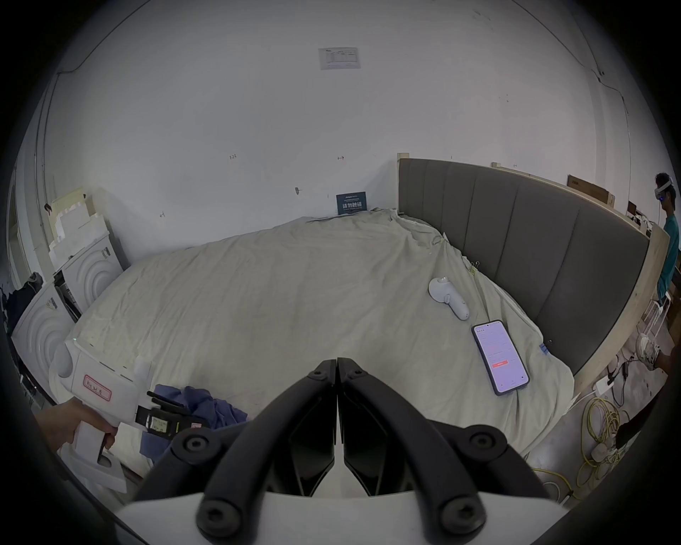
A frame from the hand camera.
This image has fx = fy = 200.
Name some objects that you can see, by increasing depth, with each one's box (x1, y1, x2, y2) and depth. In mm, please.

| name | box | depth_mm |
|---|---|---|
| smartphone | [472, 320, 529, 396] | 262 |
| white VR controller | [428, 276, 470, 320] | 443 |

